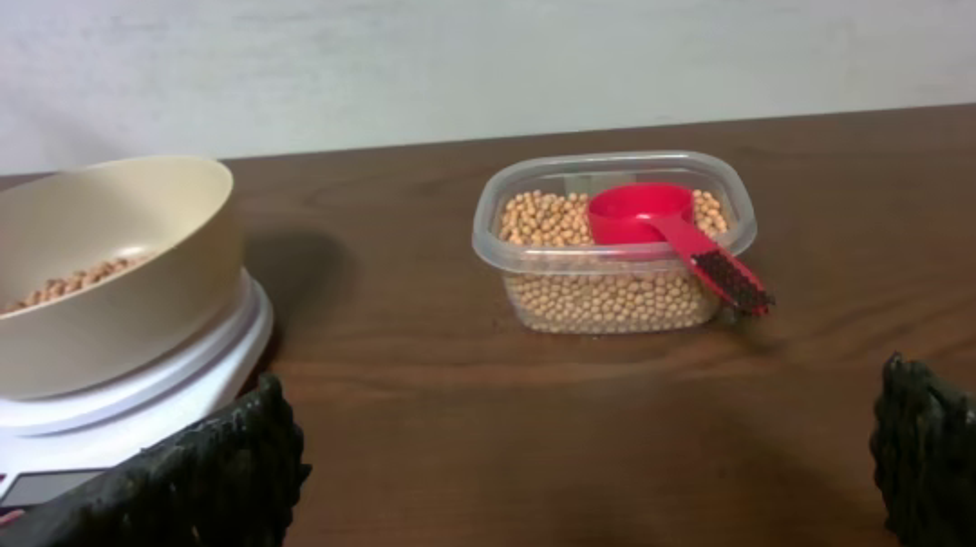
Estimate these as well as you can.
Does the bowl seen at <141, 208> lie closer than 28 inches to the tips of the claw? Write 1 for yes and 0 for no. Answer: 1
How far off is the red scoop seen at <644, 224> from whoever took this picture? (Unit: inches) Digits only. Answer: 12.5
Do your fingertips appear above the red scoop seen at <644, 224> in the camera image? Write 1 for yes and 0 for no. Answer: 0
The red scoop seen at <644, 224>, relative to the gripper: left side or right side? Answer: right
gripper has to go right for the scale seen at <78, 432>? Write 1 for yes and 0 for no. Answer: 0
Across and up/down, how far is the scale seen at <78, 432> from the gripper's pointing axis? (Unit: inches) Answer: left: 9.6 and down: 5.5
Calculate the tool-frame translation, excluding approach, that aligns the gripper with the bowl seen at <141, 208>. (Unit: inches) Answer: left: 11.0 and down: 3.0
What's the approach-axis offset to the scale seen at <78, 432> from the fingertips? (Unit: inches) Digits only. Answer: 5.6
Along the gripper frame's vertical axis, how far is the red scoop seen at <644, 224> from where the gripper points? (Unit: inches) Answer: down: 2.4
